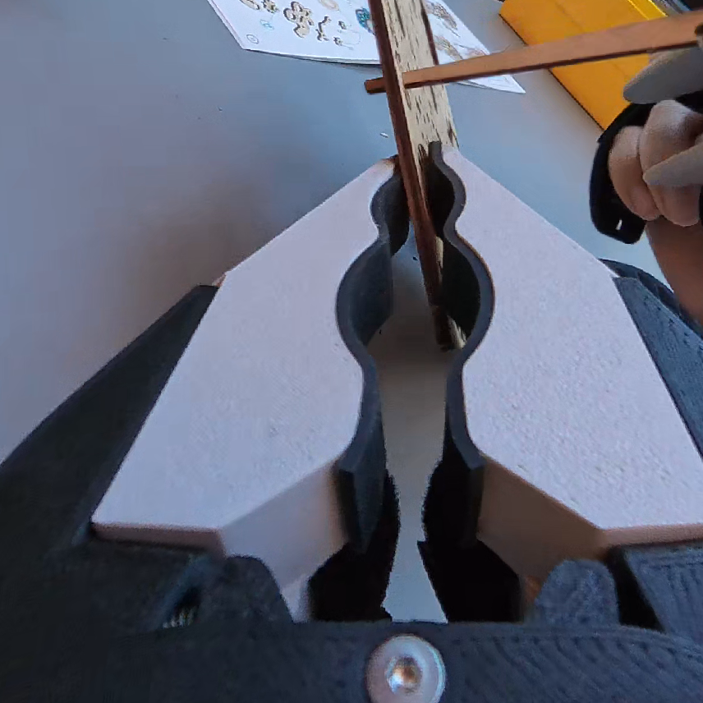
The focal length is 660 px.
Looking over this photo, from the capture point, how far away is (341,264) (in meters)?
0.099

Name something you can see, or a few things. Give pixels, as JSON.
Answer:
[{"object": "yellow plastic bin", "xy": [576, 16]}]

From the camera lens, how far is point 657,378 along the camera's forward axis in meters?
0.078

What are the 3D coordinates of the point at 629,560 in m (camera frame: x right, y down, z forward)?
(0.027, 0.019, 0.065)

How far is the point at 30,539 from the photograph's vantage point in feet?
0.239

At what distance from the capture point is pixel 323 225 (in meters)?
0.107

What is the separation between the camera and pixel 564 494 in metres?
0.069

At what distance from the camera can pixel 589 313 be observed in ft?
0.286

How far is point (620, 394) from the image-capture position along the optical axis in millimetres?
77

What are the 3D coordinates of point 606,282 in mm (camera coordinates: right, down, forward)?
(37, -10, 91)

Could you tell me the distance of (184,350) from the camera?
0.293ft
